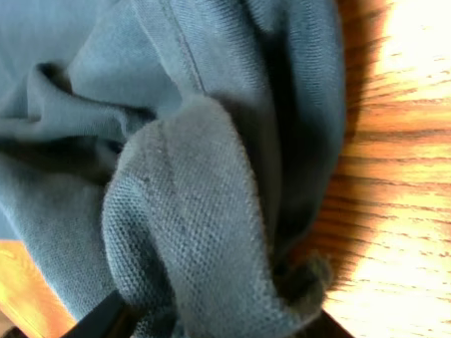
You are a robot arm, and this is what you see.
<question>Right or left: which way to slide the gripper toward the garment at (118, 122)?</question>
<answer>Left, that's it.</answer>
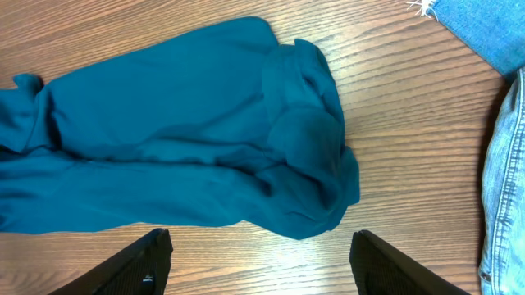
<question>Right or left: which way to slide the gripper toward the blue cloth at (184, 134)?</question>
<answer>Left, that's it.</answer>
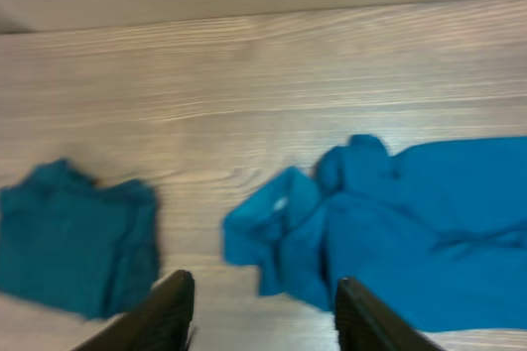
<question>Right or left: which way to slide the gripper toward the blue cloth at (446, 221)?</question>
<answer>Right, that's it.</answer>
